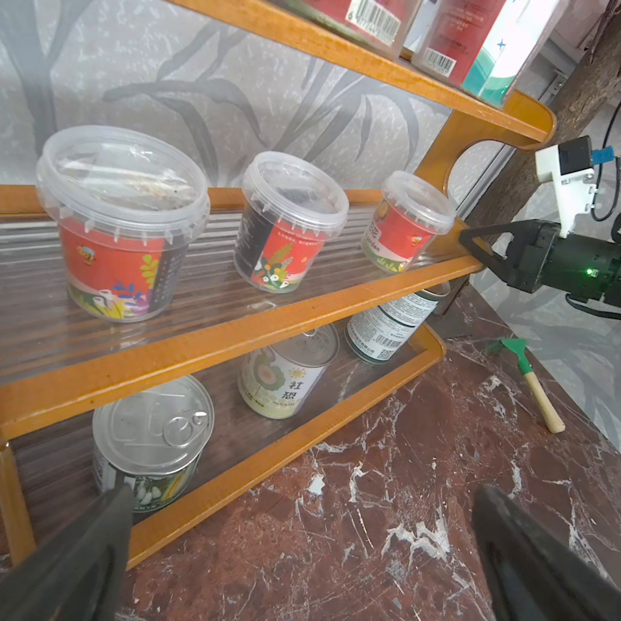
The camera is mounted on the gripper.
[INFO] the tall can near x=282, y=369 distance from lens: 29.5 centimetres
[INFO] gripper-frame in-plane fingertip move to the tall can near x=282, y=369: left by 1.4 centimetres, down by 8.8 centimetres
